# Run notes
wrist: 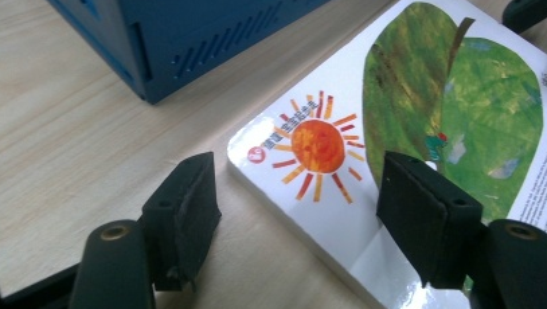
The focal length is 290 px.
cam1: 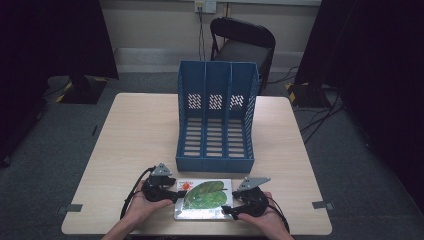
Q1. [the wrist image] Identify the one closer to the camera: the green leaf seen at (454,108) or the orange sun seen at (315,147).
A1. orange sun

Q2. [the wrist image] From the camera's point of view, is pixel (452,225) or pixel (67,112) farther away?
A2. pixel (67,112)

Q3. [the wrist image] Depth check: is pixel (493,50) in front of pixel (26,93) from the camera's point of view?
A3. No.

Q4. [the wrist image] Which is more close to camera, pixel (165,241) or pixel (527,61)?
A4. pixel (165,241)

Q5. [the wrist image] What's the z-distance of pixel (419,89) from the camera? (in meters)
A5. 0.140

